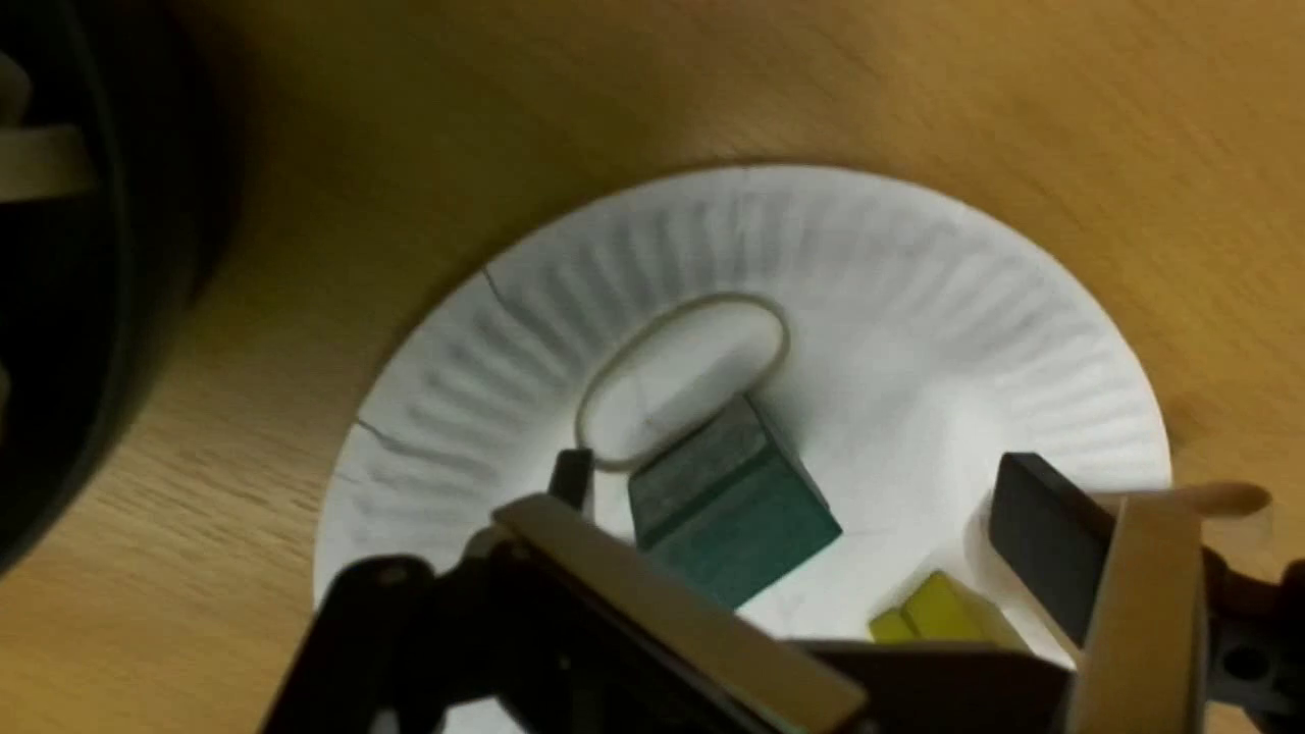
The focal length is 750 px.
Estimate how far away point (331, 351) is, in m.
0.185
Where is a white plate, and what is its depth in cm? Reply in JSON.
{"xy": [918, 297], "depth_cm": 18.7}
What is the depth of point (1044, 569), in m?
0.142
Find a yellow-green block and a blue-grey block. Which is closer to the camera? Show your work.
Yellow-green block: at (942, 612), depth ~ 21.5 cm
Blue-grey block: at (740, 525), depth ~ 17.1 cm
Compare the depths: 17.1 < 21.5
Closer: blue-grey block
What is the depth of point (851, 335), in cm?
18.9
